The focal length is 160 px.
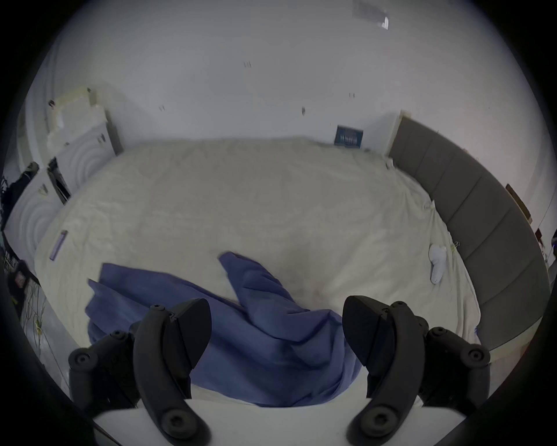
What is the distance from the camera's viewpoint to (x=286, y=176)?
1.843 ft

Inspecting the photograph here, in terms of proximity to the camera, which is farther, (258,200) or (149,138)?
(149,138)

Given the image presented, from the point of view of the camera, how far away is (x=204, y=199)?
0.459m

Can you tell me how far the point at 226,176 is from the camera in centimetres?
55.0

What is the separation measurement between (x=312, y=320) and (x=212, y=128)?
113.9 cm

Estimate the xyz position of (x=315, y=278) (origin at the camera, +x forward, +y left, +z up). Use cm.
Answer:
(31.7, -7.4, -11.0)

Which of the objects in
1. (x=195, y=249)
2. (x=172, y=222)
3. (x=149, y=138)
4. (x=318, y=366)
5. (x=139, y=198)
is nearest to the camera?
(x=318, y=366)

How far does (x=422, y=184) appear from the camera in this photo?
21.04 inches

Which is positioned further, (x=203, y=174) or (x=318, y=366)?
(x=203, y=174)

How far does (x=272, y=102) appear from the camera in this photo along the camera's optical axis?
0.785 m

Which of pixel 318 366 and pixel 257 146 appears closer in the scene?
pixel 318 366

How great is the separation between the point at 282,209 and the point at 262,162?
0.950 ft

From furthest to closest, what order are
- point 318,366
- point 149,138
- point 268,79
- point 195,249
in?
point 149,138, point 268,79, point 195,249, point 318,366

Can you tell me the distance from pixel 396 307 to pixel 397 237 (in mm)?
409

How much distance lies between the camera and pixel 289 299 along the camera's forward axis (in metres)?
0.265

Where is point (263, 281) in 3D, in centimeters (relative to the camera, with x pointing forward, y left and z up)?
(27.6, 2.7, -10.1)

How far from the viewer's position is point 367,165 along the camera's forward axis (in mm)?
673

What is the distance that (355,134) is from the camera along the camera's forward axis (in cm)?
86.8

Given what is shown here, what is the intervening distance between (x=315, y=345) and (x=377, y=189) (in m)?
0.547

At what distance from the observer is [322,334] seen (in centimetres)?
20.2

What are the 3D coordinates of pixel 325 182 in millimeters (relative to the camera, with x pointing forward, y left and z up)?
(544, -161, 142)

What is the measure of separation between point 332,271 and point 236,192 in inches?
13.72

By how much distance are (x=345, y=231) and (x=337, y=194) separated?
0.153 meters
